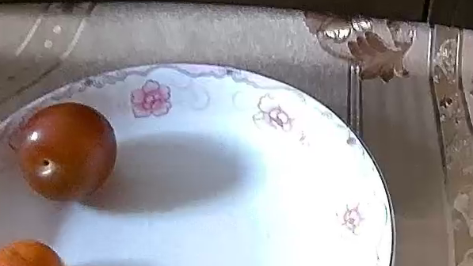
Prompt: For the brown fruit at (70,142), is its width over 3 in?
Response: No.

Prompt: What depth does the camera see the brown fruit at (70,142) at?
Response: 23.7 cm.

